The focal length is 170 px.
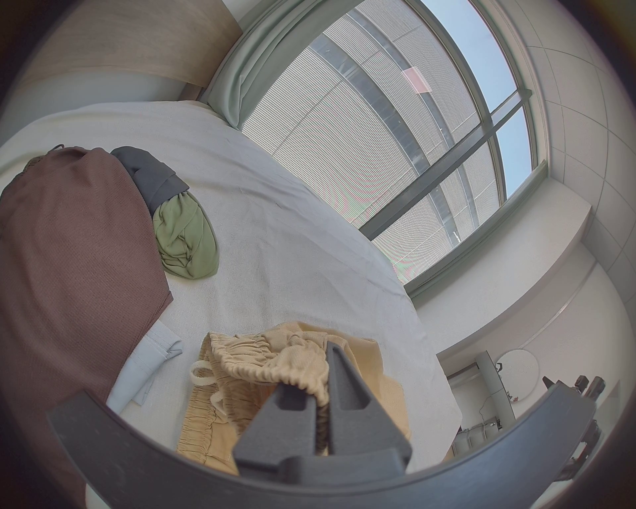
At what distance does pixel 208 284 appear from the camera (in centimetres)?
22.1

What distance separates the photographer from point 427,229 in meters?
1.524

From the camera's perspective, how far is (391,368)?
1.354 ft

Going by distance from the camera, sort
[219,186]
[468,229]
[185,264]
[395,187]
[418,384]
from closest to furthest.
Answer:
1. [185,264]
2. [219,186]
3. [418,384]
4. [395,187]
5. [468,229]

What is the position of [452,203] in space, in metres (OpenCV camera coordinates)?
(1.316, -0.506, 1.360)

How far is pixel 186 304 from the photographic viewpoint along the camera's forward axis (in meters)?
0.181

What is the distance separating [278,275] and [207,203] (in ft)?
0.692

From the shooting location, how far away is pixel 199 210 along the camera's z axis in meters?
0.247

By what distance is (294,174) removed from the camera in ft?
3.751

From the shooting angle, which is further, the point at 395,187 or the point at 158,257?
the point at 395,187

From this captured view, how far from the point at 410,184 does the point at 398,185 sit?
11.6cm

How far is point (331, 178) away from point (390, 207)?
23.23 inches

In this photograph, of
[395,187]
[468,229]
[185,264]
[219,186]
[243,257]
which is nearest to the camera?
[185,264]

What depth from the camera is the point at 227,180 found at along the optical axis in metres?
0.407

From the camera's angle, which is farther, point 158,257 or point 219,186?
point 219,186

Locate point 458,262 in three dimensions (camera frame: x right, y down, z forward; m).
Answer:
(1.649, 0.088, 1.661)

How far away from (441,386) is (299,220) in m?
1.031

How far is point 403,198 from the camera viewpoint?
4.379 feet

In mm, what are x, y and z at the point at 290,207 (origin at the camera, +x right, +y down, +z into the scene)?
(-100, -178, 617)

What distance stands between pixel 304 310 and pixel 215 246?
20.3 centimetres

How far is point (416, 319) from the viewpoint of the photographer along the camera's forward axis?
1.008 metres

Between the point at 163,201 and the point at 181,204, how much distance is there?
29 mm

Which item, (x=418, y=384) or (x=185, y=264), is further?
(x=418, y=384)
